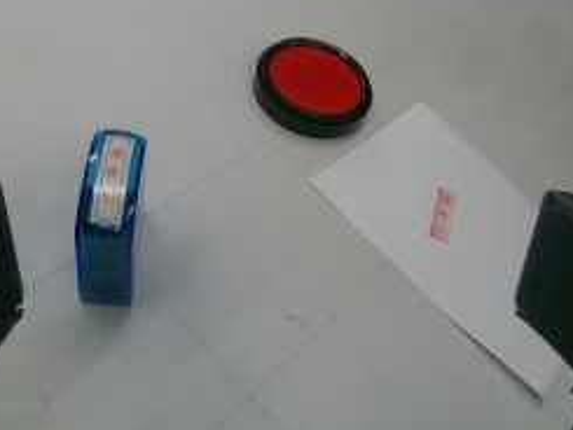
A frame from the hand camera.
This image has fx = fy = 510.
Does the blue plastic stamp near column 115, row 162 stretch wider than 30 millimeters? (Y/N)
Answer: N
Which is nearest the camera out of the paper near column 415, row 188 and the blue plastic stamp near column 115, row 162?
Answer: The blue plastic stamp is nearer the lens.
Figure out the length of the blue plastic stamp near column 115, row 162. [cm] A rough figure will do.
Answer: close to 7 centimeters
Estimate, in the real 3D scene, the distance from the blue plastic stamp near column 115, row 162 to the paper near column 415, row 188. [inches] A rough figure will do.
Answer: Straight line: 7 inches.
